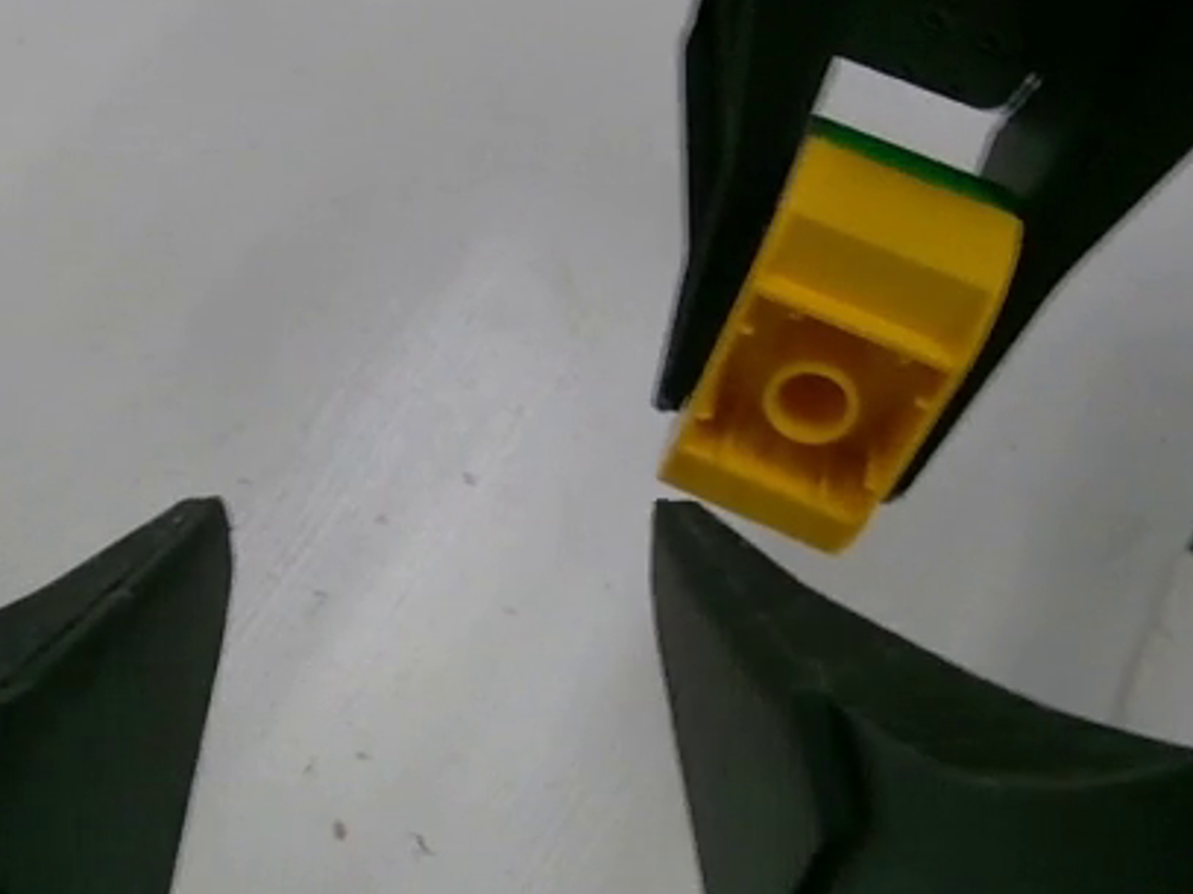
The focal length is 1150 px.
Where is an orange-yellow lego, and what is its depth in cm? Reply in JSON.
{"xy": [857, 326], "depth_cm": 15.8}
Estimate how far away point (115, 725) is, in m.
0.11
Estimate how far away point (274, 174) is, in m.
0.47
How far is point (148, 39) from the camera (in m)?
0.50
